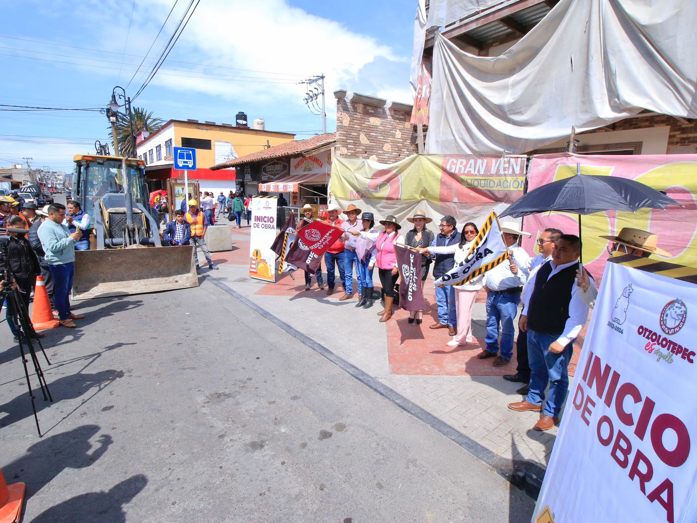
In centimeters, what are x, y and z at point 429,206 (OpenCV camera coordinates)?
(182, -124, 880)

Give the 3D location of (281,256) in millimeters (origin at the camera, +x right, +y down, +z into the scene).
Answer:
(-1440, -101, 8311)

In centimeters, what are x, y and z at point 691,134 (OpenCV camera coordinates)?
(646, -239, 759)

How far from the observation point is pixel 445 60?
9896 millimetres

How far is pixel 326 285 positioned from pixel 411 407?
5.06 metres

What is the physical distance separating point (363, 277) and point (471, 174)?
3041 mm

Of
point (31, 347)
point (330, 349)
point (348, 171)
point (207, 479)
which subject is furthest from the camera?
point (348, 171)

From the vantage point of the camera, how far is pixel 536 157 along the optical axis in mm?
7093

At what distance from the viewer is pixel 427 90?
1108cm

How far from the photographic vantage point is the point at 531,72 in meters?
8.36

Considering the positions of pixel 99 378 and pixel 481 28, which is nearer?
pixel 99 378

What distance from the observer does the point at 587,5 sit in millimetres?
7352

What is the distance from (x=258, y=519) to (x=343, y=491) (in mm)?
648

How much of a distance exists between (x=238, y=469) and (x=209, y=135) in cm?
3613

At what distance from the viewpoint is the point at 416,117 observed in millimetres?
11135

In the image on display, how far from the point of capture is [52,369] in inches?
183

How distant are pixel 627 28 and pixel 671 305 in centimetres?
760

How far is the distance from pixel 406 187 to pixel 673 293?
7.83 m

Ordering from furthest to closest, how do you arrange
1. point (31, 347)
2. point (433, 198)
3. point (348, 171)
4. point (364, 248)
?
point (348, 171)
point (433, 198)
point (364, 248)
point (31, 347)

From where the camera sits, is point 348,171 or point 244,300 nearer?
point 244,300

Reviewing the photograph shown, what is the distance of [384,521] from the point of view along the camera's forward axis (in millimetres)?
2658

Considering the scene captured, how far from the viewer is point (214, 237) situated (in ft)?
42.9

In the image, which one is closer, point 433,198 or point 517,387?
point 517,387
